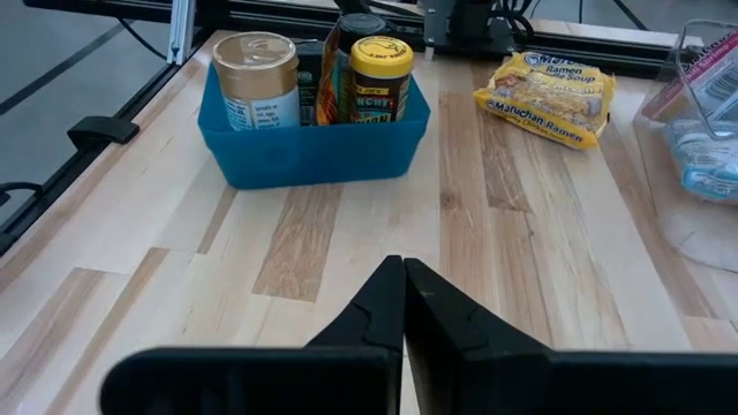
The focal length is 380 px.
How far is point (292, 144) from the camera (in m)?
0.297
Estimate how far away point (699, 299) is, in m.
0.284
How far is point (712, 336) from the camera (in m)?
0.264
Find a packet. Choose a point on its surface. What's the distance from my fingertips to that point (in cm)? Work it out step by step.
Where the fingertips would meet: at (405, 273), depth ~ 10.9 cm
Packet: at (549, 92), depth ~ 39.3 cm
Ahead = object depth - fingertip depth = 39.3 - 10.9 = 28.4 cm
Right of the fingertips ~ 17.9 cm
Down from the fingertips ~ -14.1 cm
Distance = sqrt(ahead**2 + right**2 + down**2) = sqrt(28.4**2 + 17.9**2 + (-14.1)**2) = 36.4 cm
